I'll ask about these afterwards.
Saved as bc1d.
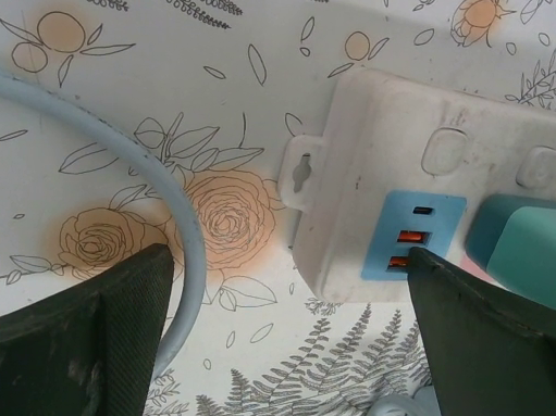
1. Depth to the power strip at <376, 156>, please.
12.8 cm from the camera.
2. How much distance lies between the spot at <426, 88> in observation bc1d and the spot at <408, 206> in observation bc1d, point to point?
About 3.8 cm.
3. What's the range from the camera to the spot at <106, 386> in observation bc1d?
9.7 cm or so.
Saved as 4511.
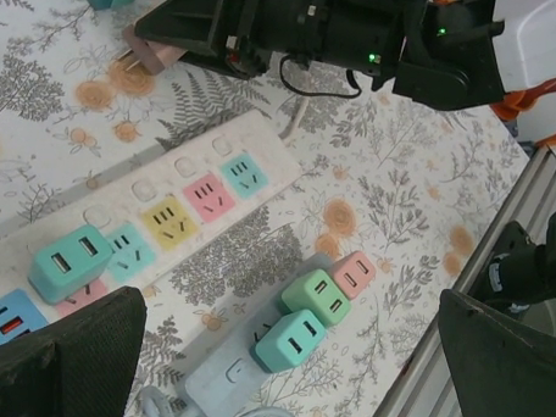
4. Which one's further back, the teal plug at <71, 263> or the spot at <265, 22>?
The spot at <265, 22> is further away.
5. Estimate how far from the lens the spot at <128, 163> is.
39.9 cm, roughly.
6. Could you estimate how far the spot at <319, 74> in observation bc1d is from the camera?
The depth is 14.2 cm.
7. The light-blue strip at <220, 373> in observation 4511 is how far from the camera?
Roughly 33.9 cm.
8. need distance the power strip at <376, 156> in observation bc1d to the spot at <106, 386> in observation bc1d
Looks like 9.4 cm.
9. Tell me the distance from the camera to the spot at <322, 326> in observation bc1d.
About 19.4 cm.
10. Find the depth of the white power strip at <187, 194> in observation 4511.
It's roughly 38.1 cm from the lens.
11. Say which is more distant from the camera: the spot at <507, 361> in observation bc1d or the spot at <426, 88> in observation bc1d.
I think the spot at <426, 88> in observation bc1d.
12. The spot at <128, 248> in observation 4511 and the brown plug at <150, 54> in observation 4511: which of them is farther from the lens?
The brown plug at <150, 54> in observation 4511, I'd say.
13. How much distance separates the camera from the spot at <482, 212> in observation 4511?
Looks like 61.5 cm.
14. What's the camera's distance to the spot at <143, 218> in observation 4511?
It's about 35.5 cm away.
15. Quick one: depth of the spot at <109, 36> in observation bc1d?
12.0 cm, roughly.
